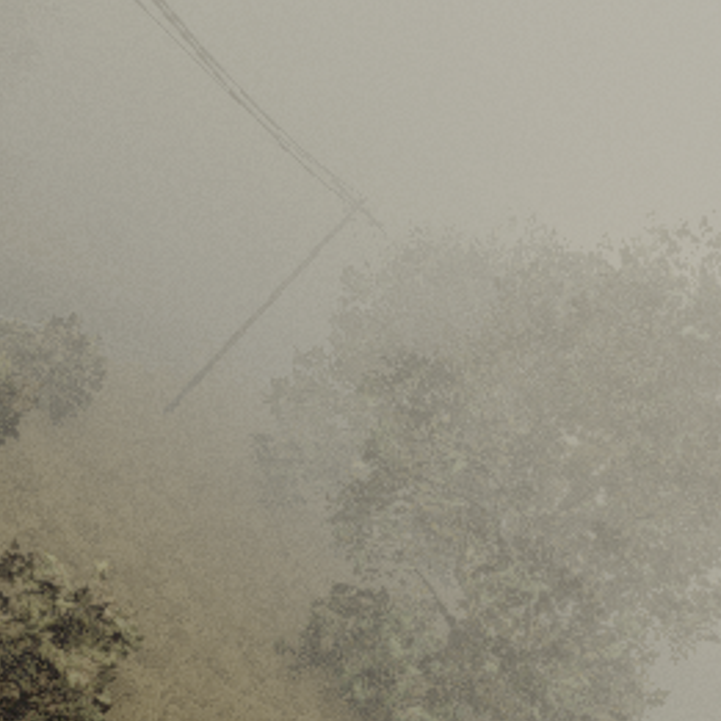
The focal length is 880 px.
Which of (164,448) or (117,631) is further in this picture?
(164,448)

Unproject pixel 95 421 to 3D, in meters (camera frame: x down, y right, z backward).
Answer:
(2.34, -8.43, -31.41)

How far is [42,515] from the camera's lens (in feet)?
69.7

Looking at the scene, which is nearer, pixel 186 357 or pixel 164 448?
pixel 164 448

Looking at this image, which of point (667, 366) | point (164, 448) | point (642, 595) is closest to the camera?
point (667, 366)

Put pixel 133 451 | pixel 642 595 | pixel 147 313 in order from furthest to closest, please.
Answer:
1. pixel 147 313
2. pixel 133 451
3. pixel 642 595

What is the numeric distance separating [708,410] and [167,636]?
13.3 m

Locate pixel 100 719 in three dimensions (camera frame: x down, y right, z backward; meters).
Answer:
(5.21, -3.72, -12.78)

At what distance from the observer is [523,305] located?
25.5m

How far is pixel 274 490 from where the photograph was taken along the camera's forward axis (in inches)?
1347

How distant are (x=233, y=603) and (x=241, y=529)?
5.95 meters

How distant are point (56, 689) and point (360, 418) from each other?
66.5ft

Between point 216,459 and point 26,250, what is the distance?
77.8 feet

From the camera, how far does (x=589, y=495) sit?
22463mm

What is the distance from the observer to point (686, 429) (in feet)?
68.3

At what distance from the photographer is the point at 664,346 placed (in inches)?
794

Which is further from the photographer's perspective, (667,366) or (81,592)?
(667,366)

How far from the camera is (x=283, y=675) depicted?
69.6 feet

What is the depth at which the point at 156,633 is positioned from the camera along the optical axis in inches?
744

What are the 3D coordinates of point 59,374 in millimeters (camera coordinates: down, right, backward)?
(779, -8597, -28777)
